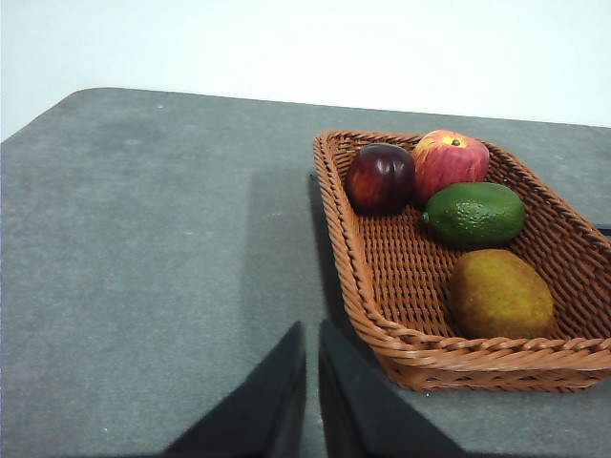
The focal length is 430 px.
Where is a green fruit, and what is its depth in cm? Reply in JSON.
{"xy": [480, 214], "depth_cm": 33.8}
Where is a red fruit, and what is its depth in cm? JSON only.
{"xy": [380, 172], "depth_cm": 37.0}
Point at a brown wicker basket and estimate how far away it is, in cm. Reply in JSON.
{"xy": [393, 267], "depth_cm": 33.5}
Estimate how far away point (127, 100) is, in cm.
63.0
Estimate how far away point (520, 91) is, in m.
0.731
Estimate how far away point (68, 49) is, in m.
0.632
